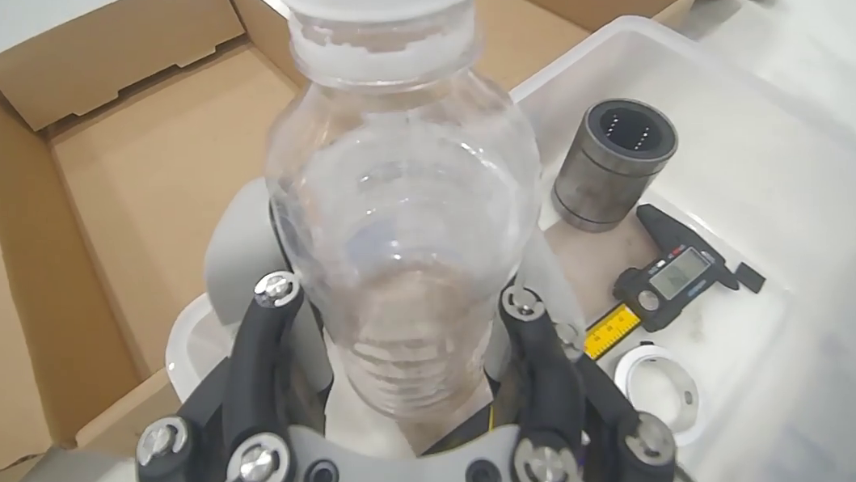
Operator: Give a pixel on a digital caliper, and its distance along the optical axis in metres.
Robot: column 675, row 285, 0.217 m
Operator: What's the depth to the dark metal cylinder? Tell me briefly.
Robot: Roughly 0.205 m.
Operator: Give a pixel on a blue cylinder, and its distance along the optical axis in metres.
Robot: This photo doesn't show any blue cylinder.
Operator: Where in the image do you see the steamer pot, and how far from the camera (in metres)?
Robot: I don't see a steamer pot.
